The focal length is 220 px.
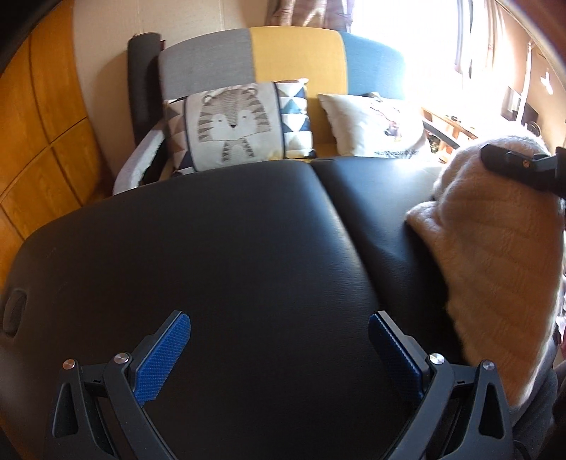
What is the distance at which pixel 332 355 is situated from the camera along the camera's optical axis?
0.175m

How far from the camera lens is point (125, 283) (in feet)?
0.733

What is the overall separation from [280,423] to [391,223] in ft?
0.920

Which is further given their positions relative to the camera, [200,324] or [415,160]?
[415,160]

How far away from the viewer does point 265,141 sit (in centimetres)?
67.3

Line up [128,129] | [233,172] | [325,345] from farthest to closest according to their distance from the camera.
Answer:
[128,129] → [233,172] → [325,345]

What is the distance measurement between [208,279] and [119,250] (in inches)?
6.54

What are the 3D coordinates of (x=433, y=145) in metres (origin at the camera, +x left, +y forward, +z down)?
(-1.120, 1.147, -0.709)

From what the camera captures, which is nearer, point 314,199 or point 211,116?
point 314,199

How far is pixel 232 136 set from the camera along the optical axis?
0.646m

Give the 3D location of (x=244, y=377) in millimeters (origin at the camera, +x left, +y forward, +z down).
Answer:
(31, 164, 120)

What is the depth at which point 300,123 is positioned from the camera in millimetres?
679

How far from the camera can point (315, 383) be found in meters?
0.159

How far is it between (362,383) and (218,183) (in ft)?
1.130

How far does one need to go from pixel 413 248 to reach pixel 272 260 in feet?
0.616

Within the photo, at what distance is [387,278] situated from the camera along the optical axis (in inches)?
8.82

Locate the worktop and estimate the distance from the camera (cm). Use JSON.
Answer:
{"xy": [248, 248], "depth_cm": 25.6}

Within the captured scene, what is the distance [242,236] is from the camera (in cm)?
26.8
